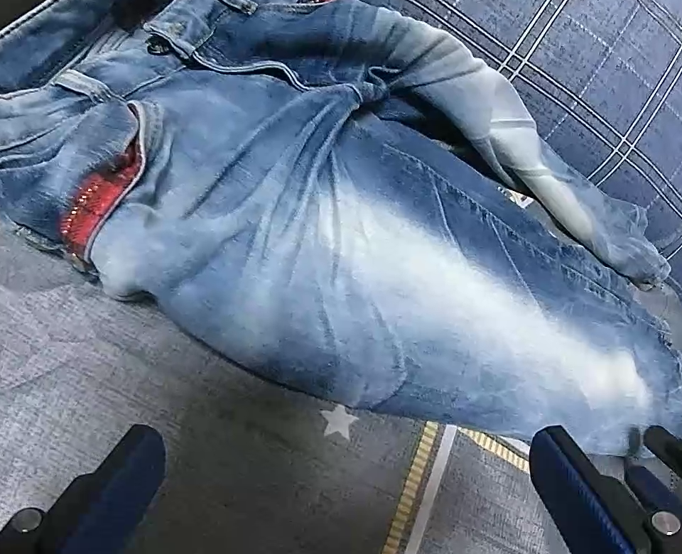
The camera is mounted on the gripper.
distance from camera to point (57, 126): 14.7 centimetres
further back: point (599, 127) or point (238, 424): Point (599, 127)
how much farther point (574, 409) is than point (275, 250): 3.5 centimetres
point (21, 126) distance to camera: 13.7 centimetres
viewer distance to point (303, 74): 25.7 centimetres
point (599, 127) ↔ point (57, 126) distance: 43.2 centimetres
